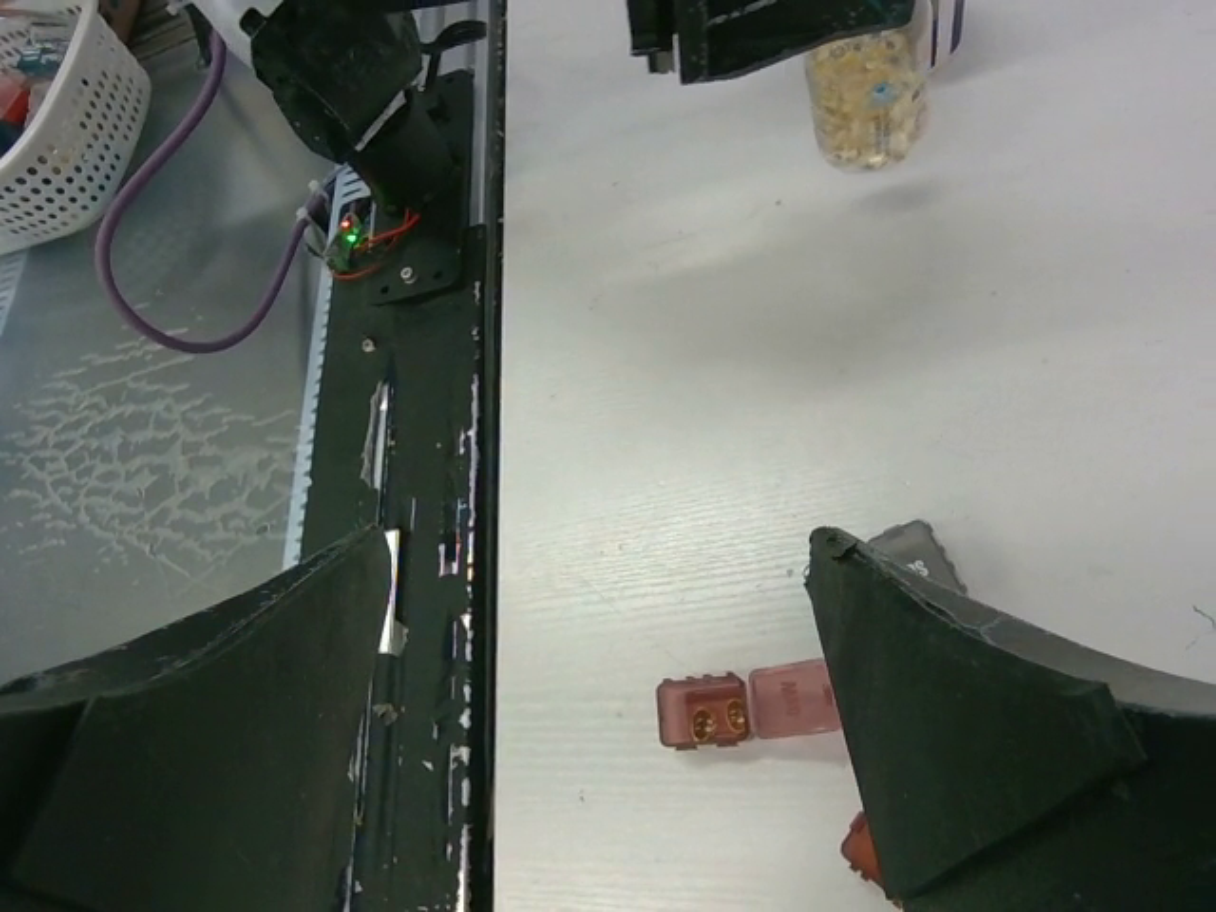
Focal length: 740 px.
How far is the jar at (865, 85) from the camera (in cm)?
31.4
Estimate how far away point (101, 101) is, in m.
0.621
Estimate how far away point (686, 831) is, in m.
0.317
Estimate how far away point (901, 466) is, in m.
0.345
